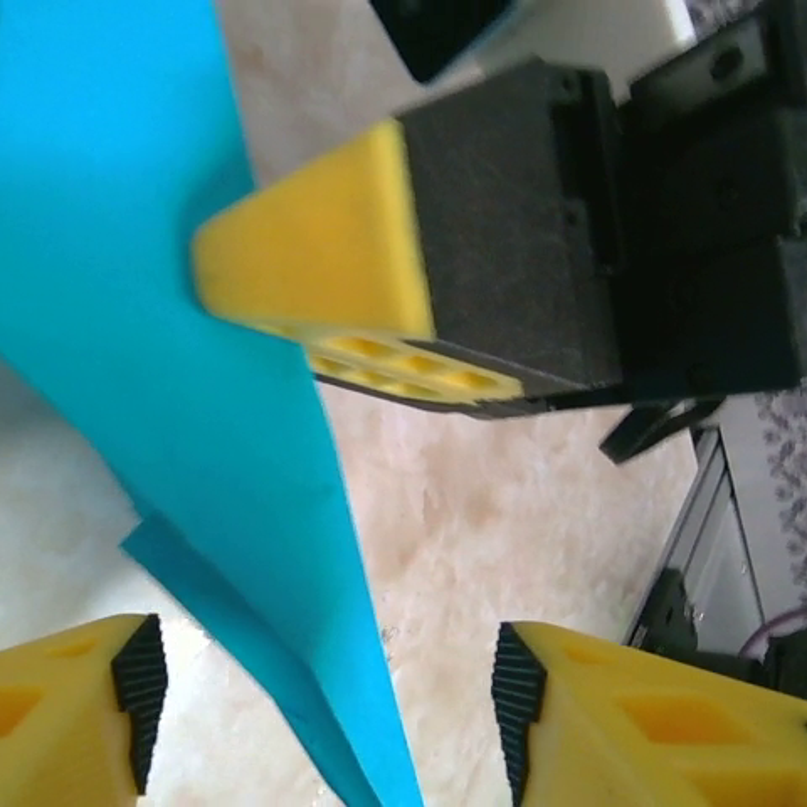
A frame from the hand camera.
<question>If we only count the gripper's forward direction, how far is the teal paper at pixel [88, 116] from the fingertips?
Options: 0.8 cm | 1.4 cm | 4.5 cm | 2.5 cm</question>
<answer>4.5 cm</answer>
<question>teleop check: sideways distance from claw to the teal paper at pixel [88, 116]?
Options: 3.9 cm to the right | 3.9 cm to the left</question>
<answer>3.9 cm to the left</answer>
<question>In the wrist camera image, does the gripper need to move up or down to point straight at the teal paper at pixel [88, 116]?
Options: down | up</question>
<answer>up</answer>
